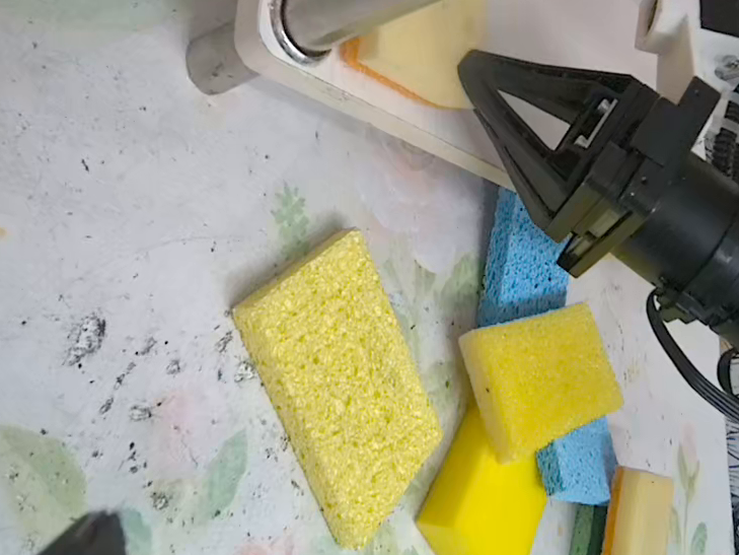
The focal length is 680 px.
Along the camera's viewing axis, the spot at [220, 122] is 31.7 cm out.
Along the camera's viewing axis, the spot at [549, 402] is 40.9 cm out.
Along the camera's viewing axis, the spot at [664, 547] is 50.1 cm out.
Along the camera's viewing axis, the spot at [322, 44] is 26.0 cm out.
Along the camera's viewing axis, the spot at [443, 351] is 41.7 cm out.
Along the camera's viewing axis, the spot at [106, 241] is 27.9 cm out.
